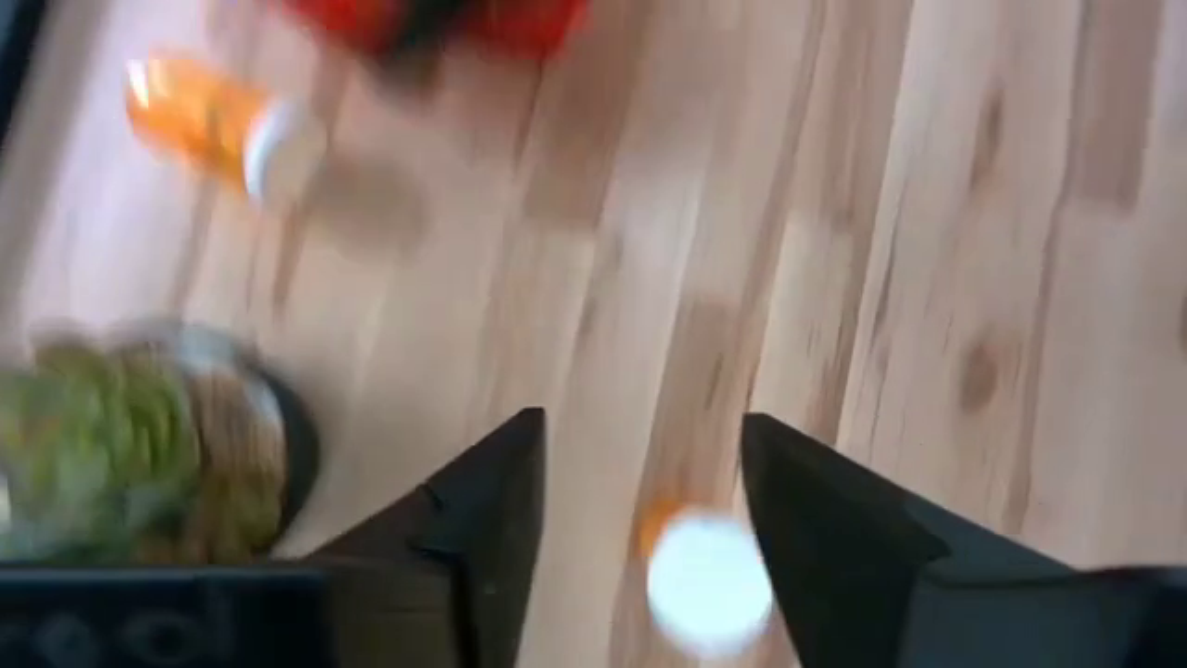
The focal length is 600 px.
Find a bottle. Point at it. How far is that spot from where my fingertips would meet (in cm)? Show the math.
Where the fingertips would meet: pixel (653, 444), depth ≈ 11.0 cm
Bottle: pixel (242, 130), depth ≈ 24.4 cm
Forward = object depth - fingertip depth = 24.4 - 11.0 = 13.4 cm
Right of the fingertips ≈ -15.6 cm
Down from the fingertips ≈ -10.5 cm
Straight-line distance = sqrt(forward^2 + right^2 + down^2) = sqrt(13.4^2 + (-15.6)^2 + (-10.5)^2) = 23.1 cm
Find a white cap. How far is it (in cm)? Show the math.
Location: (286, 149)
Edges: (258, 203), (305, 110)
Apparent size = sqrt((305 - 258)^2 + (203 - 110)^2) = 104 px
Actual size ≈ 4.5 cm
Depth = focal length * actual size / apparent size = 600 * 4.5 / 104 = 26.0 cm
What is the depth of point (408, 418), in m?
0.28
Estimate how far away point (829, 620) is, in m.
0.07
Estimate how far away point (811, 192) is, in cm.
29.6
